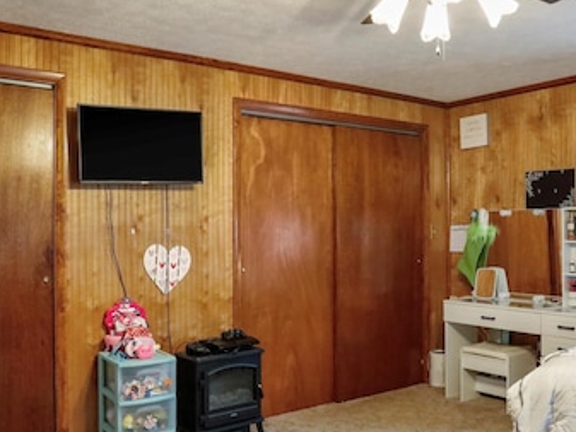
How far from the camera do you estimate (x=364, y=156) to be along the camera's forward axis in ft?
15.6

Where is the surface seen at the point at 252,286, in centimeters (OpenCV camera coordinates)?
(-25, 49, 413)

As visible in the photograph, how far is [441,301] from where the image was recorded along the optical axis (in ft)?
17.0

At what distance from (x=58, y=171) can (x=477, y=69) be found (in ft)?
9.19

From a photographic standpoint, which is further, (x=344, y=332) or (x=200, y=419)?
(x=344, y=332)

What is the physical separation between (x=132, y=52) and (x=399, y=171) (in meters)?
2.35

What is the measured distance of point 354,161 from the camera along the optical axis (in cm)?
470

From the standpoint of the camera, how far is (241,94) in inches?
162

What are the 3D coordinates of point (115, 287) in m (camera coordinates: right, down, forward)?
(-1.01, 0.43, 3.53)

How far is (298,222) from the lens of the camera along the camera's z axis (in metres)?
4.38

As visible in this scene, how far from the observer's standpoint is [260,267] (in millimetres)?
4182

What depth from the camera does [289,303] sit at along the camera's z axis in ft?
14.2

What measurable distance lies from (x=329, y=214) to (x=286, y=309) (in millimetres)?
798

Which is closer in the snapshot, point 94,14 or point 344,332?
point 94,14

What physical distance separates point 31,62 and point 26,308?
1.34 meters

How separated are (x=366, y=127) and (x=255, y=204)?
1.20 metres

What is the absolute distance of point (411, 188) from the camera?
5.05m

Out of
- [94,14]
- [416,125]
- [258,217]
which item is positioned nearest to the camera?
[94,14]

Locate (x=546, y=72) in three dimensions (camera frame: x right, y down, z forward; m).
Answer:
(1.82, -1.01, 4.27)

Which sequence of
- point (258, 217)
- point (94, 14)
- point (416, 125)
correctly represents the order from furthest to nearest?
point (416, 125) → point (258, 217) → point (94, 14)

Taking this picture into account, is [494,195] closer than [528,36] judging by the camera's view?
No

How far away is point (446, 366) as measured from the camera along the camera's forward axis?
4555mm

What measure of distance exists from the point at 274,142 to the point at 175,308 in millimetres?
1364
